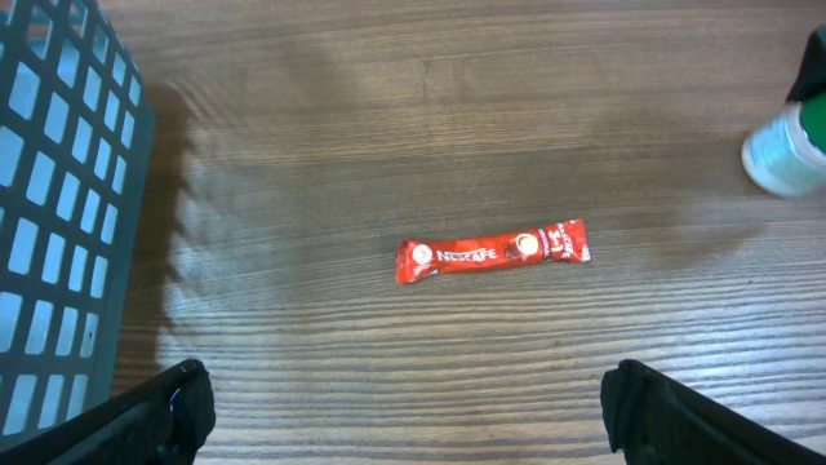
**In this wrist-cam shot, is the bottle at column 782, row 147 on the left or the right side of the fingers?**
Should be right.

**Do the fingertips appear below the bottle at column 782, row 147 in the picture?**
Yes.

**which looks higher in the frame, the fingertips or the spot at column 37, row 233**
In the frame, the spot at column 37, row 233 appears higher than the fingertips.

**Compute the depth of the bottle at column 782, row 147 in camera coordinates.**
The bottle at column 782, row 147 sits about 32.7 centimetres away.

